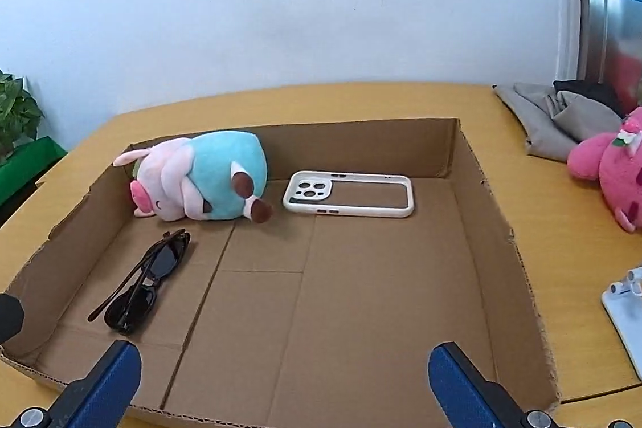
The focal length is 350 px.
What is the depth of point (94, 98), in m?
0.92
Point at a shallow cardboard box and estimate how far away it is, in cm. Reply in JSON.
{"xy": [297, 330], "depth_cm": 27.9}
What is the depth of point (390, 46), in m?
0.71
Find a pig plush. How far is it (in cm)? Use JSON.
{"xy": [208, 176], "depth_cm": 35.4}
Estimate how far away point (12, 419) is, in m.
0.24
